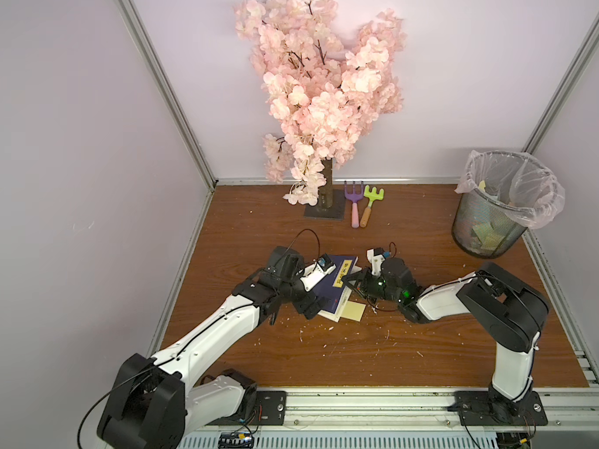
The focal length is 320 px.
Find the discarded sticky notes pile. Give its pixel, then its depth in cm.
(490, 240), 91.7 cm
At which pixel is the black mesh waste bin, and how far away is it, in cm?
(482, 227), 94.1 cm
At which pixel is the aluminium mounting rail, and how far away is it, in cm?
(314, 422), 74.0 cm
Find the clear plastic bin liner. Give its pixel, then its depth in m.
(520, 186), 0.949 m
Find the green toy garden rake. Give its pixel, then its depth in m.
(371, 196), 1.189 m
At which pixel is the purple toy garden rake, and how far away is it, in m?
(354, 197), 1.187 m
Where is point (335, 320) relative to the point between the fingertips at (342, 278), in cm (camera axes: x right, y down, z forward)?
-2.0, 11.3, -2.7
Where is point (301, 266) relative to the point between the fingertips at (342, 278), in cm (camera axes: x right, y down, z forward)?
-10.4, -5.6, -12.0
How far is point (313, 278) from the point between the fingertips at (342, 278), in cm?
17.7
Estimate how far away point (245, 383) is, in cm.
65.5
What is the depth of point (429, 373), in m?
0.80
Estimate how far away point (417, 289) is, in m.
0.77
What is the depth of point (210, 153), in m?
1.21
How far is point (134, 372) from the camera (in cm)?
42.0
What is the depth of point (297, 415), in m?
0.75
